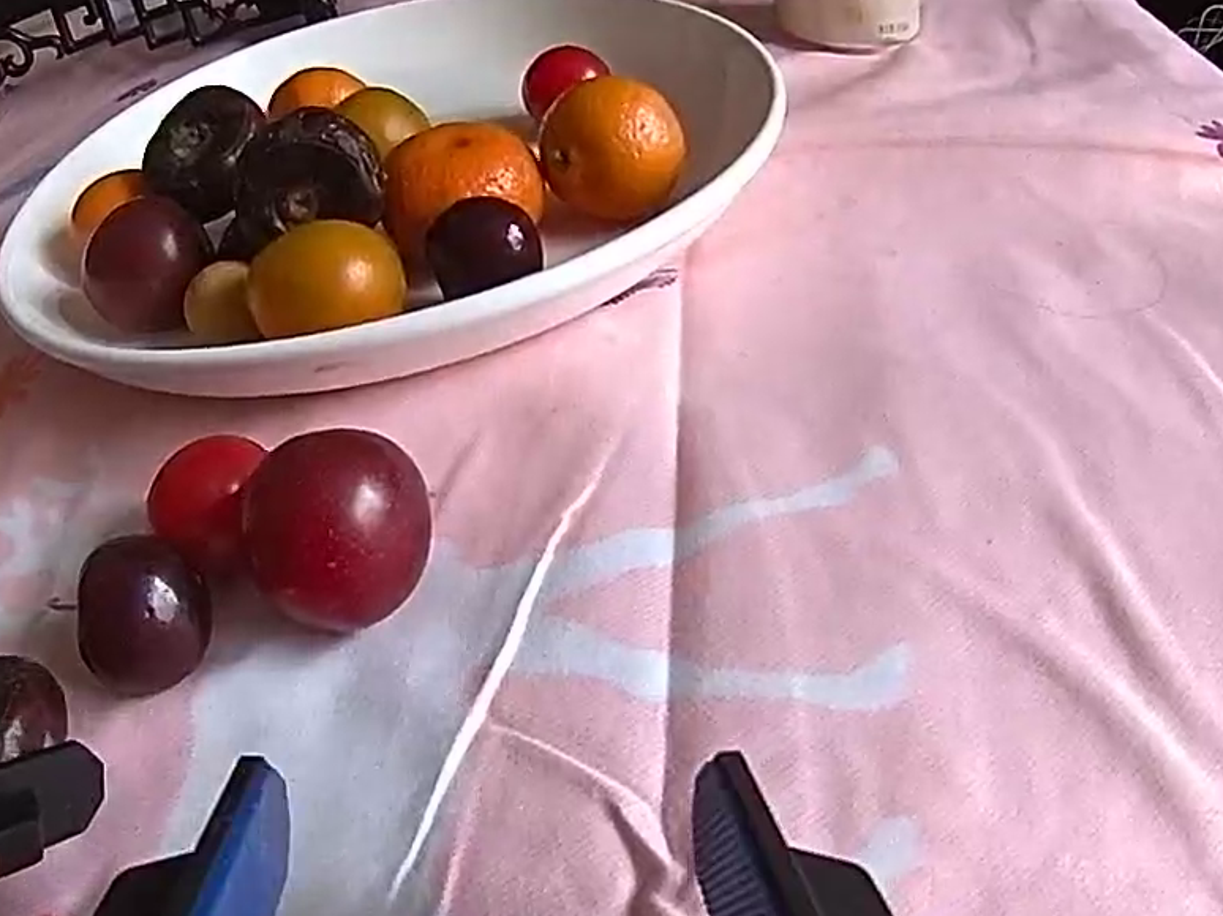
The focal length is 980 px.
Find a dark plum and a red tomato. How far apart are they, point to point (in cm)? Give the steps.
Dark plum: at (146, 602), depth ~ 17.9 cm
Red tomato: at (198, 488), depth ~ 19.6 cm
Offset across the image ~ 2.3 cm
Depth offset = 19.6 - 17.9 = 1.7 cm
Distance = sqrt(offset across the image**2 + depth offset**2) = sqrt(2.3**2 + 1.7**2) = 2.9 cm
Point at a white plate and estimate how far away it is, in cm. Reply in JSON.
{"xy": [452, 52], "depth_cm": 36.8}
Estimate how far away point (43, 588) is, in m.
0.217
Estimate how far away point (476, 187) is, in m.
0.239
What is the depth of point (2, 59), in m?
0.471
